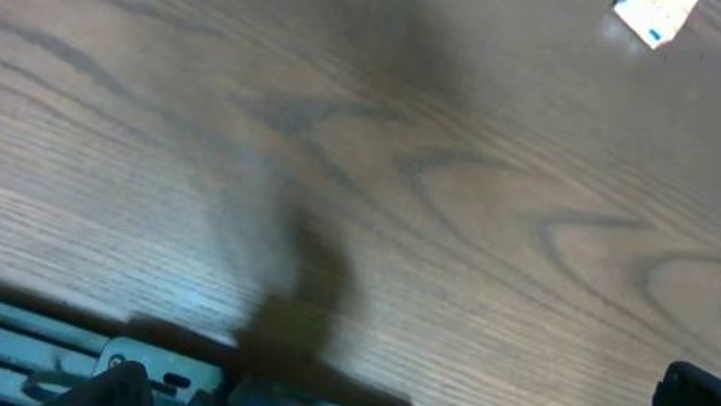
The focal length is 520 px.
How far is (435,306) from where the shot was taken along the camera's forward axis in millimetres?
370

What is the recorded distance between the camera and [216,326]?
13.61 inches

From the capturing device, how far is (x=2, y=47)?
34.2 cm

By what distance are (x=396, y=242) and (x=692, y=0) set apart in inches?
12.49

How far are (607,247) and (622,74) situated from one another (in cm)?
14.4

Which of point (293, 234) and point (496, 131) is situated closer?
point (293, 234)

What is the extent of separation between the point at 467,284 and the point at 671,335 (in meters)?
0.180

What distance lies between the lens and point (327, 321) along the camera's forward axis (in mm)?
357

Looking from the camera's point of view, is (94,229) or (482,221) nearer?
(94,229)

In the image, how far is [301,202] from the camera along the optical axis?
363 millimetres

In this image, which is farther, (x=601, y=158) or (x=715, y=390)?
(x=601, y=158)

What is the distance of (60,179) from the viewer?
0.340m

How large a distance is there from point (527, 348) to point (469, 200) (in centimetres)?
11.8

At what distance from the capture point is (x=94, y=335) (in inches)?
12.45

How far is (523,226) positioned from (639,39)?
195 millimetres

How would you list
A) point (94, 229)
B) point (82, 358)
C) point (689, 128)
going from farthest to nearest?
1. point (689, 128)
2. point (94, 229)
3. point (82, 358)

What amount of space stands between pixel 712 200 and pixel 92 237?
1.549 ft

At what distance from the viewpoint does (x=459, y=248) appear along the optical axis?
37.8cm

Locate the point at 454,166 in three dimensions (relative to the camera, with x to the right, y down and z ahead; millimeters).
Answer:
(70, -27, 384)

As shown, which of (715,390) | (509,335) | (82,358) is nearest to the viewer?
(715,390)

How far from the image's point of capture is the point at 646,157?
0.413m

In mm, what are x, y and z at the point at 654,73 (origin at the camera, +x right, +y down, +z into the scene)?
(248, -110, 423)

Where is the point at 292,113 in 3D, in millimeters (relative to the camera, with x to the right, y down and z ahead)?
(-46, -62, 368)
